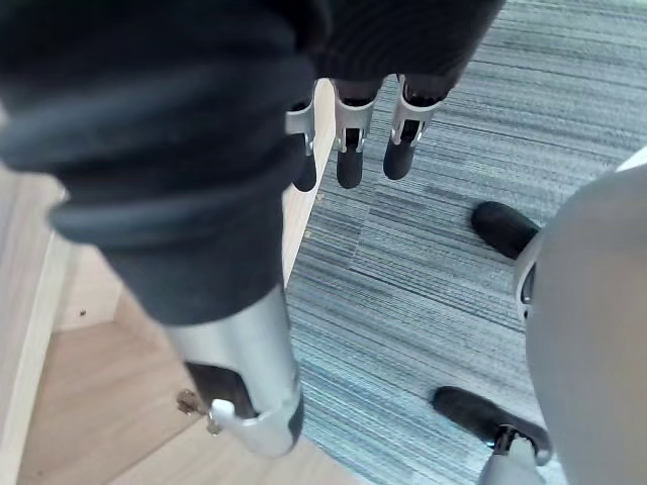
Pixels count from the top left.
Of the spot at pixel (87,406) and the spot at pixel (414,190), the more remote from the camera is the spot at pixel (414,190).
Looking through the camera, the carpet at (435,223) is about 55.9 centimetres away.
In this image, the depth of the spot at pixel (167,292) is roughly 5.1 centimetres.
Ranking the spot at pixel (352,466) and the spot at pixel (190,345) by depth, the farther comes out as the spot at pixel (352,466).
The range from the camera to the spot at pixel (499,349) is 52.2 centimetres.
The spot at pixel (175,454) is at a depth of 40.8 centimetres.
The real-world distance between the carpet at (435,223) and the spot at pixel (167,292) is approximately 56.8 centimetres.
